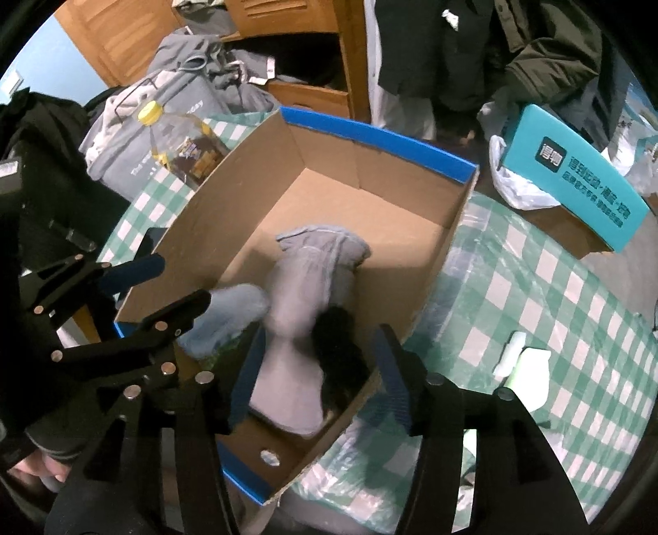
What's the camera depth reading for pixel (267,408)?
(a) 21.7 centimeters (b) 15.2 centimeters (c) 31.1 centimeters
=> a
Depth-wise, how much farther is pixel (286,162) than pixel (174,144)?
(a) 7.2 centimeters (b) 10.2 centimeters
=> a
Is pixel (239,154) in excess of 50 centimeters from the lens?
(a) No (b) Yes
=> a
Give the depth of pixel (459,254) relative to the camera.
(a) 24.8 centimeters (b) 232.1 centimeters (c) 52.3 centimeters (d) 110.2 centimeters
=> a
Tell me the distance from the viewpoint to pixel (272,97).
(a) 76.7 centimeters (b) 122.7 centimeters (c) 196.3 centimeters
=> a
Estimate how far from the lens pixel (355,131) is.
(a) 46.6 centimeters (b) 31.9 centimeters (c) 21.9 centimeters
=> c
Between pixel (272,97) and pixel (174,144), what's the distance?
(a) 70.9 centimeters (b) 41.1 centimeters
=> a
